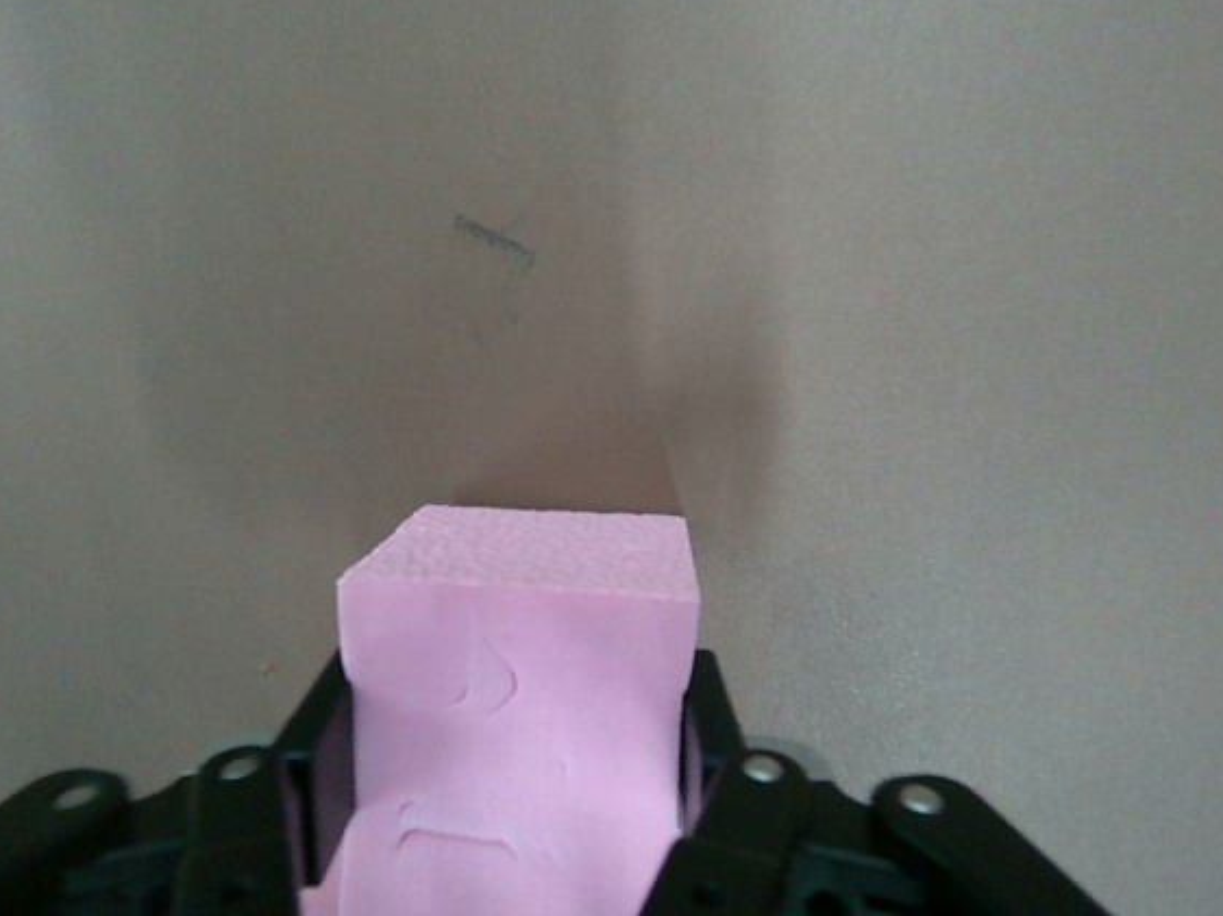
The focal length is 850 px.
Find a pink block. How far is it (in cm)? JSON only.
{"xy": [519, 642], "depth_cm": 13.5}
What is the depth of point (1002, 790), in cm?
18.8
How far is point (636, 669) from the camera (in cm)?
13.4
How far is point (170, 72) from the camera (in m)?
0.194
